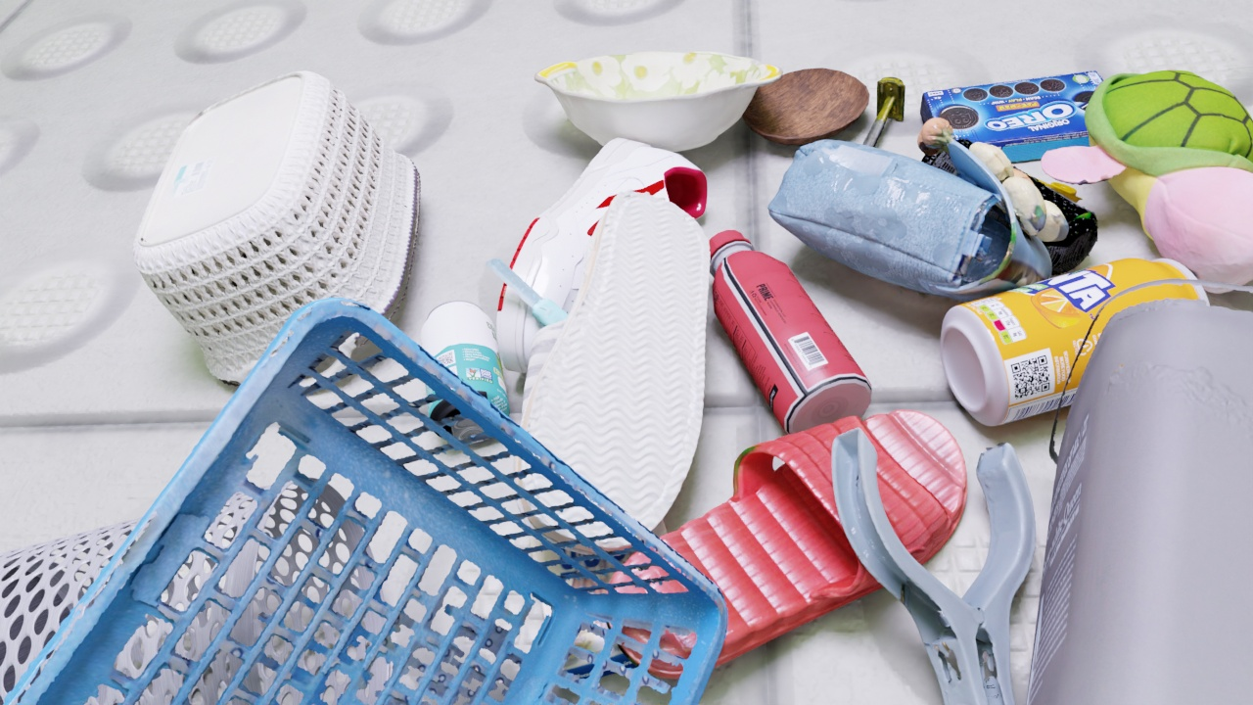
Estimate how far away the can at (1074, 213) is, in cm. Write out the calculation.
Edges: (938, 149), (1076, 268)
True size ≈ 13.6 cm
Apparent size = √((1076 − 938)² + (268 − 149)²) = 182 px
Focal length ≈ 900 px
Distance from the camera = focal length × true size ÷ apparent size = 900 × 13.6 ÷ 182 = 67.3 cm
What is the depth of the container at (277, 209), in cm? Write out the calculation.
Edges: (149, 288), (414, 163)
True size ≈ 23.2 cm
Apparent size = √((414 − 149)² + (288 − 163)²) = 293 px
Distance from the camera = focal length × true size ÷ apparent size = 900 × 23.2 ÷ 293 = 71.3 cm
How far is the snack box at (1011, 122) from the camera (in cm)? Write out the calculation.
Edges: (921, 104), (1101, 82)
True size ≈ 15.4 cm
Apparent size = √((1101 − 921)² + (104 − 82)²) = 181 px
Distance from the camera = focal length × true size ÷ apparent size = 900 × 15.4 ÷ 181 = 76.6 cm
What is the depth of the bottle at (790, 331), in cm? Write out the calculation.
Edges: (713, 236), (836, 420)
True size ≈ 15.3 cm
Apparent size = √((836 − 713)² + (420 − 236)²) = 221 px
Distance from the camera = focal length × true size ÷ apparent size = 900 × 15.3 ÷ 221 = 62.3 cm
